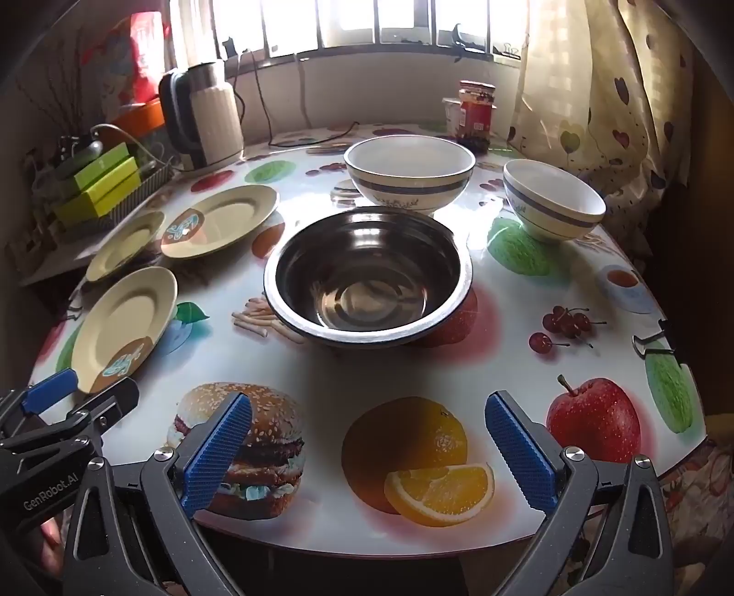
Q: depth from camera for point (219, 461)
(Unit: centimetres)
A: Approx. 7.6 cm.
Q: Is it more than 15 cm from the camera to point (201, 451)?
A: No.
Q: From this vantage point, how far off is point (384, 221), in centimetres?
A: Approx. 20.9 cm.
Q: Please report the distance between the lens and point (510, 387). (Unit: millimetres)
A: Approx. 150 mm.
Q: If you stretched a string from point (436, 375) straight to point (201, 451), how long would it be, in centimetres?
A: Approx. 13.1 cm.
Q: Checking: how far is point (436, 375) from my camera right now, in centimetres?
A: Approx. 16.1 cm.
